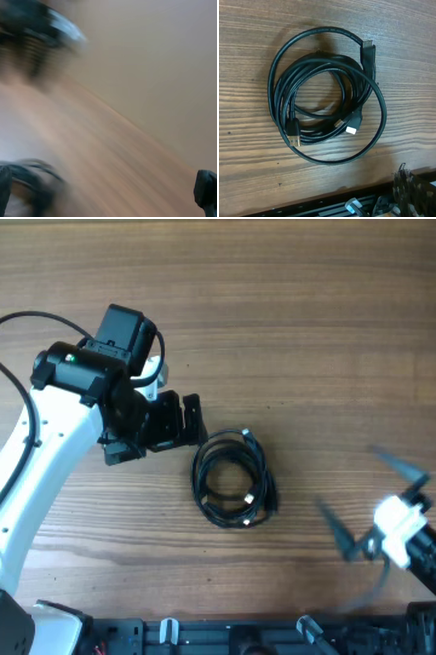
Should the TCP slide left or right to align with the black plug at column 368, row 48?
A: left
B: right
B

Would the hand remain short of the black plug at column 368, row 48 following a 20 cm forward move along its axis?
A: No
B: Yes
A

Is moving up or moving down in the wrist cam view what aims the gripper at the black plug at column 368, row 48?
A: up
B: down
A

